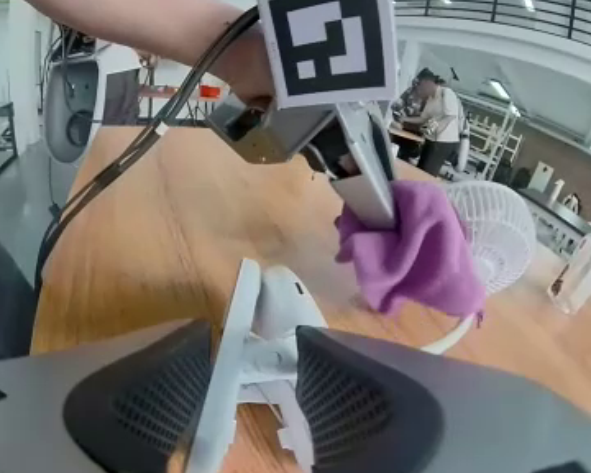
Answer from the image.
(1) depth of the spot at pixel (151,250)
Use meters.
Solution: Approximately 0.233 meters.
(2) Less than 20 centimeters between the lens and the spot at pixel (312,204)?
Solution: No.
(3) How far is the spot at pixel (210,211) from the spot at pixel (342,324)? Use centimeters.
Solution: Approximately 21.6 centimeters.
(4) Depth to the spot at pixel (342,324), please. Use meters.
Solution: Approximately 0.228 meters.
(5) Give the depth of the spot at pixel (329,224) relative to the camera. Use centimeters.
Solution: Approximately 37.4 centimeters.
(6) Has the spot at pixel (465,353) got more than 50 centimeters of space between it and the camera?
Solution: No.
